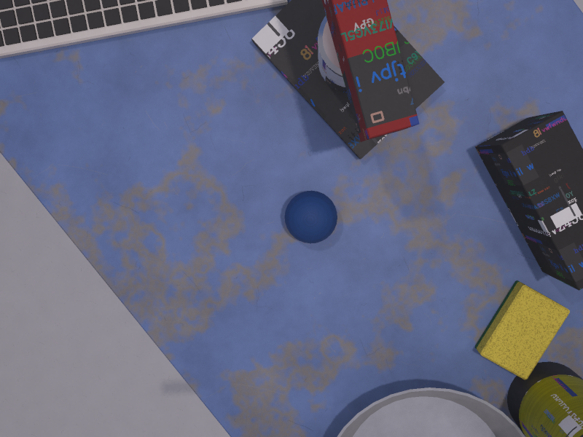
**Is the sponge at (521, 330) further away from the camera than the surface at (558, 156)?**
Yep

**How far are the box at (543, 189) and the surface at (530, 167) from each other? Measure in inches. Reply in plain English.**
About 1.0 in apart.

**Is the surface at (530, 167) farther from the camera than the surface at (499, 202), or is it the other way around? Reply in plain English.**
That's the surface at (499, 202).

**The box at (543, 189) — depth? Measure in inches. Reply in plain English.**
Roughly 21.7 in.

